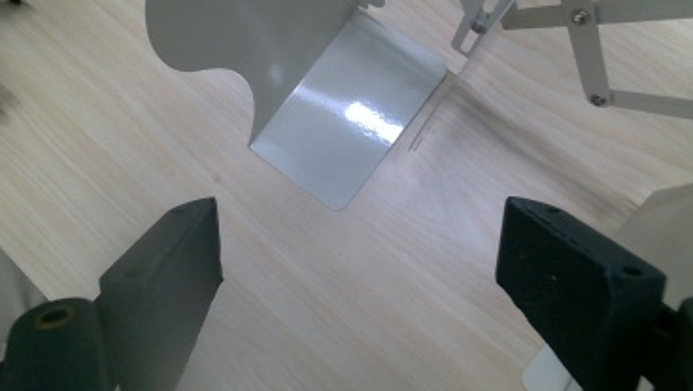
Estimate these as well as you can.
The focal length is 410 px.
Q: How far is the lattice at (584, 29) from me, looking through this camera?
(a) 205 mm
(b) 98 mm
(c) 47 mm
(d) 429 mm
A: a
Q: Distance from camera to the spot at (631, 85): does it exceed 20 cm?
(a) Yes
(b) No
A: a
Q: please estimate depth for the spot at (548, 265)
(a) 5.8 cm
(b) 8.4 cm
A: b
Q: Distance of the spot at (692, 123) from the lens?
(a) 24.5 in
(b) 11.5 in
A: b
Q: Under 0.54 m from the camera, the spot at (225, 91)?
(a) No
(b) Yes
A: b
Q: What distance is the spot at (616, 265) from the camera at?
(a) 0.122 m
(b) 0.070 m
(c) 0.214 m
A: b
